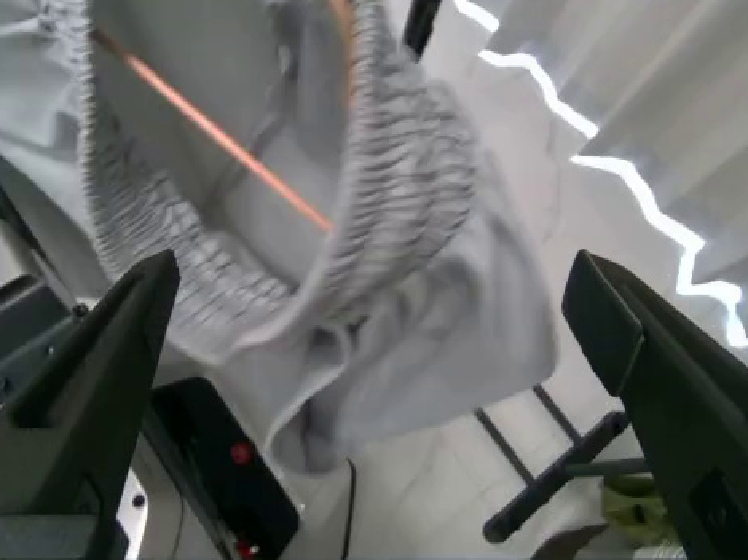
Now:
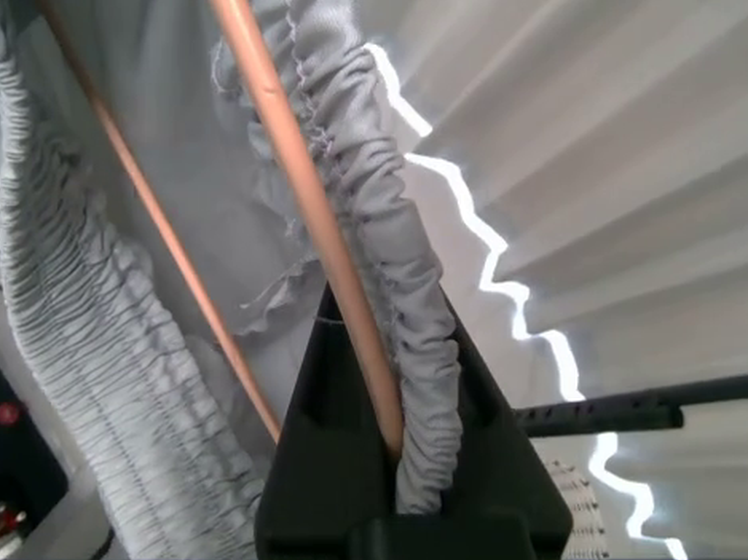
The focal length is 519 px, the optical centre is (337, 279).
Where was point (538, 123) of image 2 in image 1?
[735, 100]
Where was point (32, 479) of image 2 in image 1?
[266, 513]
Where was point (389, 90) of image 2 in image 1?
[546, 94]
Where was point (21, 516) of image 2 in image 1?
[255, 548]
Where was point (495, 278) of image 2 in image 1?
[695, 279]
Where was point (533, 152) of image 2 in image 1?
[732, 133]
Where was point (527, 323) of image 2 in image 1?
[744, 327]
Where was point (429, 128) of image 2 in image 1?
[596, 128]
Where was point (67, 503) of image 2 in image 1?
[298, 538]
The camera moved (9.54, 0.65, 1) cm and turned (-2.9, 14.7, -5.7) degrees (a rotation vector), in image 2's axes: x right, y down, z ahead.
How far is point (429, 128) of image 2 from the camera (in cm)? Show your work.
Same point in image 1: (596, 128)
Lens distortion: small
With the camera's turn undone = (596, 128) rotated by (2.9, -14.7, 5.7) degrees = (462, 132)
Disparity in x = 462 - 429 = 33 px
Pixels from centre = 462 - 337 = 125 px
Depth = (focal length · move right - pixels from centre · move ahead) / disparity = (519 · 9.54 - 125 · 1) / 33 = (4951.26 - 125) / 33 = 4826.26 / 33 = 146.3 cm
